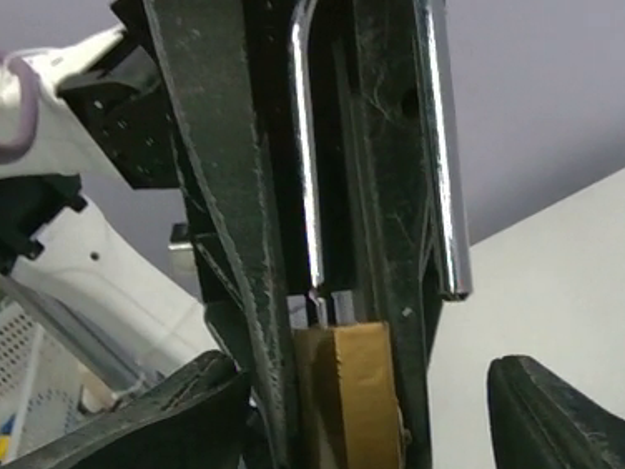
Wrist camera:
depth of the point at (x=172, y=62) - 16 cm
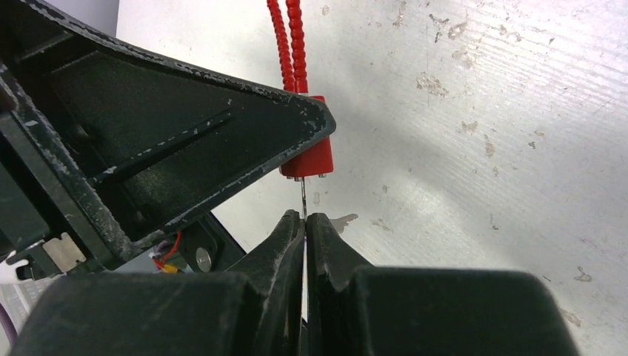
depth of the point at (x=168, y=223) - 10 cm
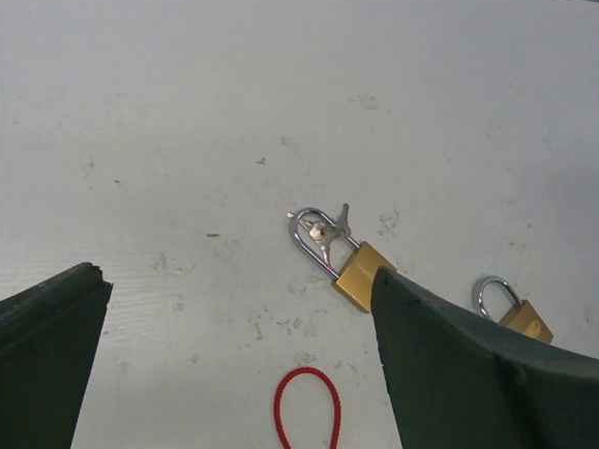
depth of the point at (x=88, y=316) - 13 cm
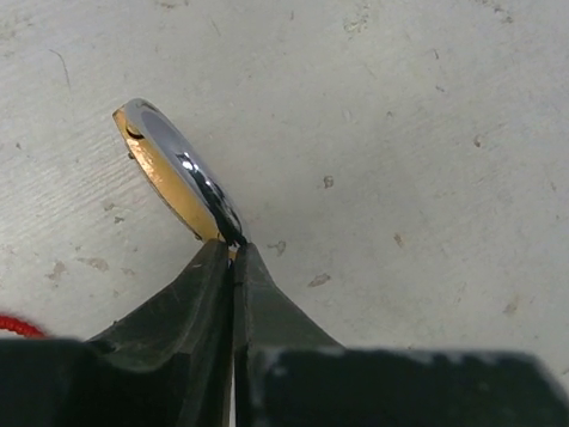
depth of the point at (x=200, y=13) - 23 cm
